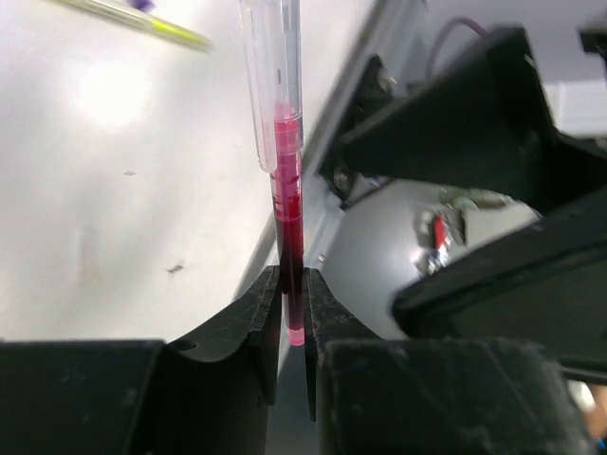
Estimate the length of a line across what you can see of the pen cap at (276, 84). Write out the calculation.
Actual size ≈ 1.4 cm
Opposite edges: (249, 85), (300, 84)
Size in the image = √((300 - 249)² + (85 - 84)²) = 51 px
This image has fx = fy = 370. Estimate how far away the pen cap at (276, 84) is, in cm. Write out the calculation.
Distance = focal length · actual size / size in the image = 370 · 1.4 / 51 = 10.2 cm
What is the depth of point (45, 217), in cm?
21.0
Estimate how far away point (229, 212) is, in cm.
32.3
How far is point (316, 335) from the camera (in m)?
0.08
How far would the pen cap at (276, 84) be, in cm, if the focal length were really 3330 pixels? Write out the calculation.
Distance = focal length · actual size / size in the image = 3330 · 1.4 / 51 = 91.4 cm
